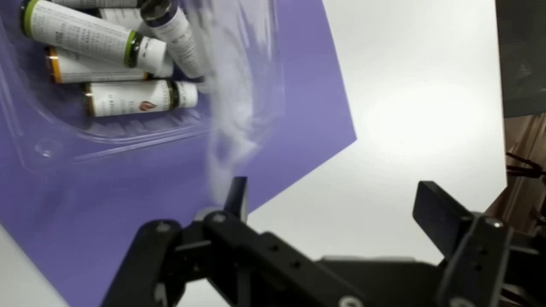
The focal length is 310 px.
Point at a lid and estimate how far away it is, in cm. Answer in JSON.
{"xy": [186, 88], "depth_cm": 24.3}
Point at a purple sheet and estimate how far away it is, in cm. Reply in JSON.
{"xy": [74, 210], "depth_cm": 23.9}
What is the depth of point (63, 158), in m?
0.229
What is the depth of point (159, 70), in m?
0.209
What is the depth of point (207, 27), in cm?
26.3
